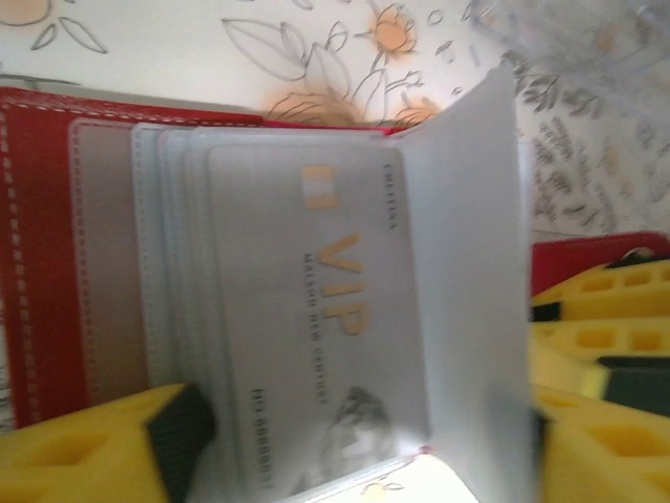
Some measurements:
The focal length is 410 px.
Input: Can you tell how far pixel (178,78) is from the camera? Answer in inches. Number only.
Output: 4
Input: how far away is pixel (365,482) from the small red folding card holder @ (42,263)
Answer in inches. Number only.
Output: 4
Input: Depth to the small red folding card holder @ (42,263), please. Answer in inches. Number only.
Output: 3
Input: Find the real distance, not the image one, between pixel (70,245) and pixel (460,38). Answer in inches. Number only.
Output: 6
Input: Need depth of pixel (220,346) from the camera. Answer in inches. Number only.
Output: 4
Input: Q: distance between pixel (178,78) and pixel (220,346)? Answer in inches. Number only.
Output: 3
